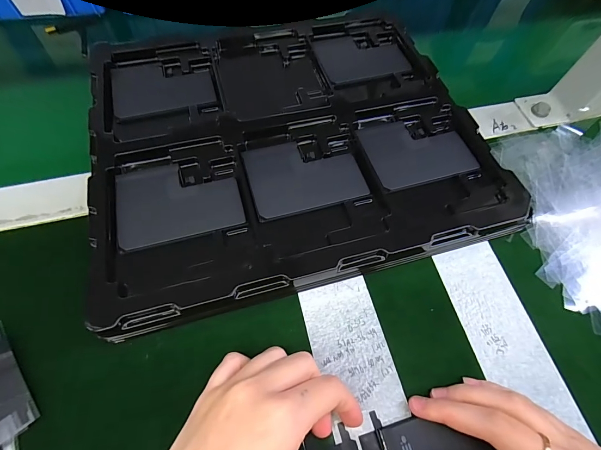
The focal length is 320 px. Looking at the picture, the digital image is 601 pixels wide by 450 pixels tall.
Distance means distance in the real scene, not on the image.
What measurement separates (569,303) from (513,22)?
482 mm

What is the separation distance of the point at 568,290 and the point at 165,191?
0.320m

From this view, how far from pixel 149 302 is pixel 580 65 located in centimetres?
43.0

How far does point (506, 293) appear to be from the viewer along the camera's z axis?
0.787 feet

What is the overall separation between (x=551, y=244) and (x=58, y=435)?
14.69 inches

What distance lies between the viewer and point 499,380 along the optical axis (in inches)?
8.37

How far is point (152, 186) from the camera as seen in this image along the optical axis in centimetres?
25.1

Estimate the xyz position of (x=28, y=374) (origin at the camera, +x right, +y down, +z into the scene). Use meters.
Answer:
(-0.174, 0.096, 0.202)

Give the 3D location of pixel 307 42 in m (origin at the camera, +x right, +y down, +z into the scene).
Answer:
(0.008, -0.195, 0.338)

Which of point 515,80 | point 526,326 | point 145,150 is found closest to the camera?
point 526,326

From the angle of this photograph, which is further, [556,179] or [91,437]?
[556,179]

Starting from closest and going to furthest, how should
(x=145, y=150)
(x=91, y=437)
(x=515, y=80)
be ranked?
1. (x=91, y=437)
2. (x=145, y=150)
3. (x=515, y=80)

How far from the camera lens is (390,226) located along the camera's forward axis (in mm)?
232

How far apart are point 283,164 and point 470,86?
0.515 m

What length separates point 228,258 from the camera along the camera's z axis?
222 mm

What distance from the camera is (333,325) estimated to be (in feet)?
0.739

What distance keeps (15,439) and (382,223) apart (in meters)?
0.268

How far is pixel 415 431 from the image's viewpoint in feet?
0.630

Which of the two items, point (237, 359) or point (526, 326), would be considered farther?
point (526, 326)

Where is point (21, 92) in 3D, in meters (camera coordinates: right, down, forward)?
(-1.085, -0.515, 1.235)

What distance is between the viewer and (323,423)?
0.191 metres

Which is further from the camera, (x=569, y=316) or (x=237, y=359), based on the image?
(x=569, y=316)

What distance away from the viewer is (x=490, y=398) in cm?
18.5
